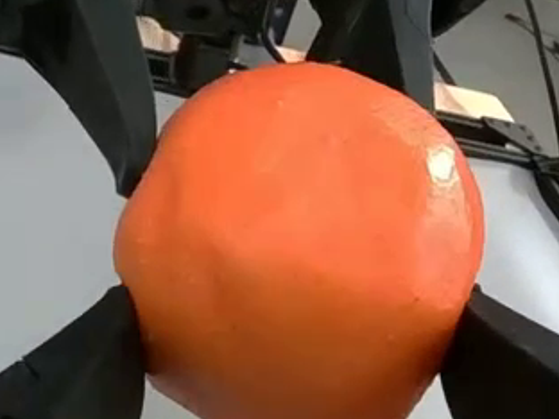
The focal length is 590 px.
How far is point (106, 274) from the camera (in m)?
0.369
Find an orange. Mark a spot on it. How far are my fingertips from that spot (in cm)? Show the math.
Where the fingertips would meet: pixel (308, 316), depth ≈ 10.9 cm
Orange: pixel (298, 249), depth ≈ 8.2 cm
Ahead = object depth − fingertip depth = 8.2 − 10.9 = -2.7 cm
Right of the fingertips ≈ -0.4 cm
Down from the fingertips ≈ -1.4 cm
Total distance = √(ahead² + right² + down²) = √((-2.7)² + (-0.4)² + (-1.4)²) = 3.1 cm
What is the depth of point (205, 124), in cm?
9.4
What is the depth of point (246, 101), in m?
0.094
